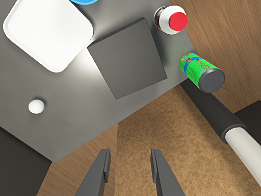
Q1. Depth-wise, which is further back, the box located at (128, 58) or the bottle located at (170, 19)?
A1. the box

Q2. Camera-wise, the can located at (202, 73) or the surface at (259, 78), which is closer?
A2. the can located at (202, 73)

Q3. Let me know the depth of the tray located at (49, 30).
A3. 384 mm

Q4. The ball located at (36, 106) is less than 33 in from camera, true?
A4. yes

